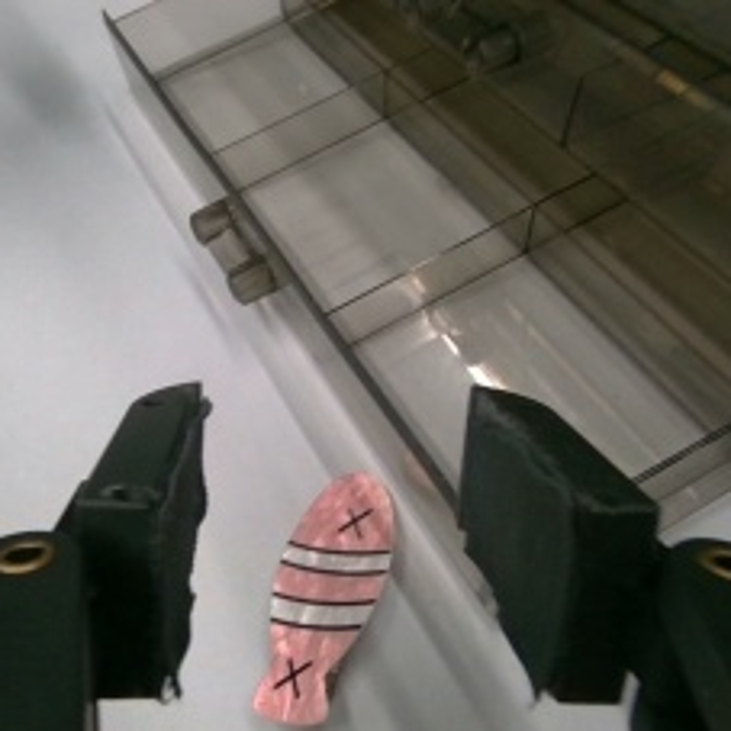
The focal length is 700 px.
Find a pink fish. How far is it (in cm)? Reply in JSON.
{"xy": [336, 555], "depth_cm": 15.3}
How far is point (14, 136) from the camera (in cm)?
26.1
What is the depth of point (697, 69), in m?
0.126
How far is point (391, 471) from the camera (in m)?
0.166
